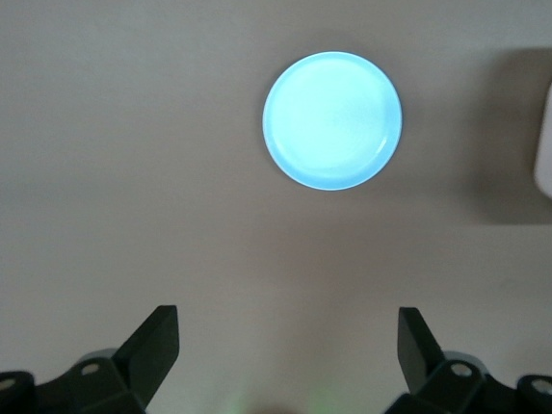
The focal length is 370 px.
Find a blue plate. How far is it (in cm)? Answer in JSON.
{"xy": [332, 116], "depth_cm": 51.4}
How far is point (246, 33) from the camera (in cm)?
48.5
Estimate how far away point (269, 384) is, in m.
0.650
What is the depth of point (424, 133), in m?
0.531
